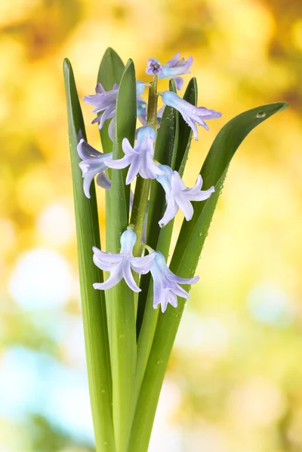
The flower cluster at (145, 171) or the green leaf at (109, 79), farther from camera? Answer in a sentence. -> In this photo, of the flower cluster at (145, 171) and the green leaf at (109, 79), the more distant one is the green leaf.
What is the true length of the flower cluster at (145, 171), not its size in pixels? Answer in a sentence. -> At full length, the flower cluster at (145, 171) measures close to 12.1 cm.
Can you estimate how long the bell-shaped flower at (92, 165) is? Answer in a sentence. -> The longest side of the bell-shaped flower at (92, 165) is approximately 3.0 cm.
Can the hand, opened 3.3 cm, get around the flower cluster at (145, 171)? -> Nope
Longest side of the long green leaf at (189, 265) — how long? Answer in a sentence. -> The longest visible dimension of the long green leaf at (189, 265) is 19.5 cm.
